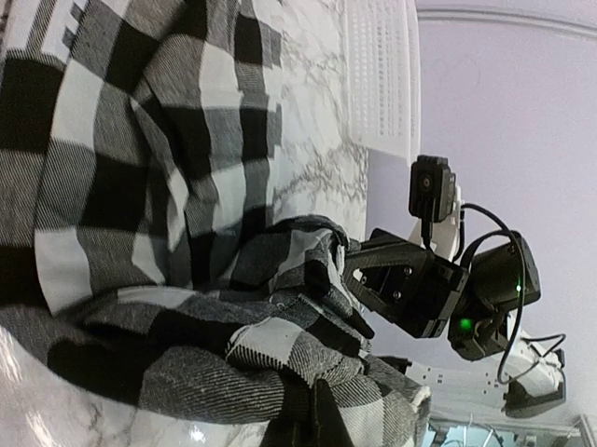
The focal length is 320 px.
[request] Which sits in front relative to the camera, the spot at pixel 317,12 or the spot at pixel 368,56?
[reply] spot at pixel 317,12
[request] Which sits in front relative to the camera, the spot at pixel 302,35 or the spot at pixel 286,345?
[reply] spot at pixel 286,345
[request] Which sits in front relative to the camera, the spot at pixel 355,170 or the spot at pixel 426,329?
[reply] spot at pixel 426,329
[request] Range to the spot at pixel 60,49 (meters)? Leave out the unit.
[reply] 0.086
